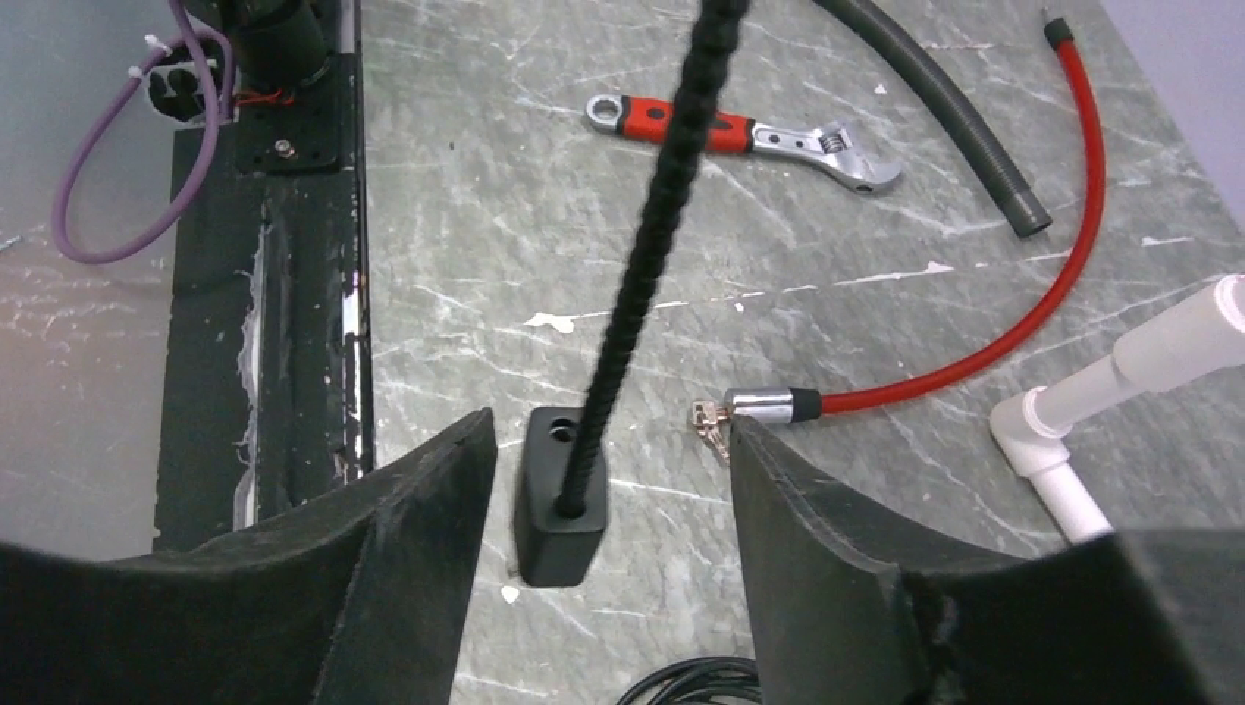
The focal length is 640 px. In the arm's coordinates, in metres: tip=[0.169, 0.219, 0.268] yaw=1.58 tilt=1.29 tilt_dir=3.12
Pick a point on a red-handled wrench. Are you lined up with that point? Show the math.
Red-handled wrench: pixel (629, 116)
Going straight down, the gripper lands at: (584, 552)
Error right in the image: about 0.024 m
Error up in the image: about 0.325 m
Image right, in the arm's axes = (cos(yaw), sin(yaw)) = (cos(1.58), sin(1.58)) = (-0.009, 1.000)
Image up, in the arm's axes = (-sin(yaw), cos(yaw)) = (-1.000, -0.009)
Move = error right * image right + error up * image up = 0.024 * (-0.009, 1.000) + 0.325 * (-1.000, -0.009) = (-0.325, 0.021) m
New position = tip + move = (0.169, 0.219) + (-0.325, 0.021) = (-0.156, 0.240) m
Length of the move = sqrt((-0.325)^2 + 0.021^2) = 0.326 m
Lined up (within 0.02 m)? 0.326 >= 0.02, so no
